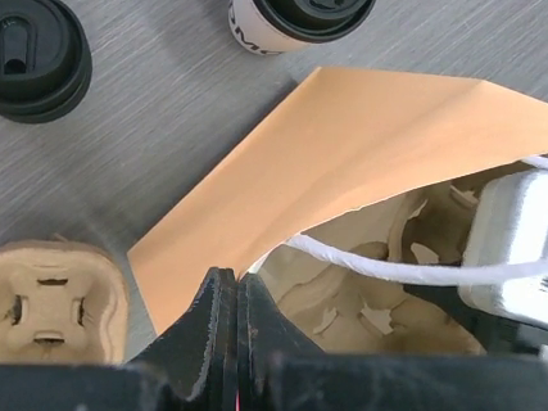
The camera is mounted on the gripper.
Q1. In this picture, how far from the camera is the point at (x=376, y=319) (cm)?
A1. 31.5 cm

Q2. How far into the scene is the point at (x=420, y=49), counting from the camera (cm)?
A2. 46.9 cm

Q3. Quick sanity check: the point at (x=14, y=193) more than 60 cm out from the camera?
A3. nope

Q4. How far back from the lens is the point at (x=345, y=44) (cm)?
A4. 44.6 cm

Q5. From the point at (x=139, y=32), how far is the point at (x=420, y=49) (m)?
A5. 0.251 m

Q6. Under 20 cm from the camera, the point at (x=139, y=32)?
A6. nope

